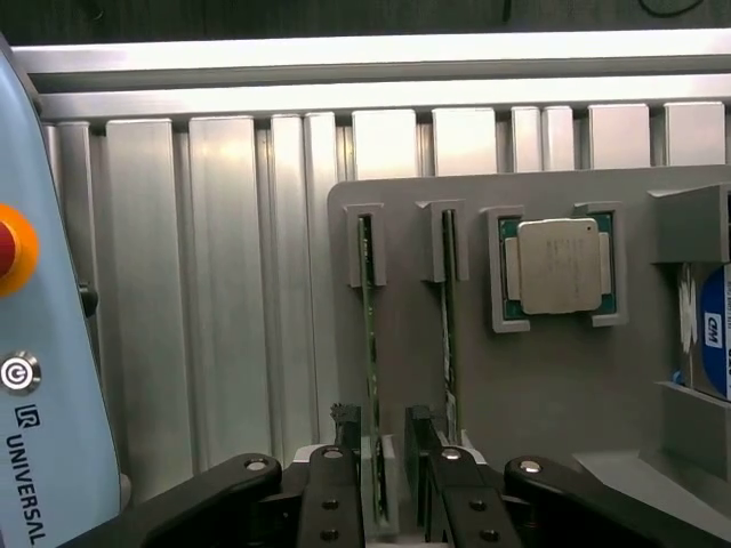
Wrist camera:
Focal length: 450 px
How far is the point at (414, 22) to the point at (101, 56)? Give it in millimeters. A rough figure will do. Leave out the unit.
1021

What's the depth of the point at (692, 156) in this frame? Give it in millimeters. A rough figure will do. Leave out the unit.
228

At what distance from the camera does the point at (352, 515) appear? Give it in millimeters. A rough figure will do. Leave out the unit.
80

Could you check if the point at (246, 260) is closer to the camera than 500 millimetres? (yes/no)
yes

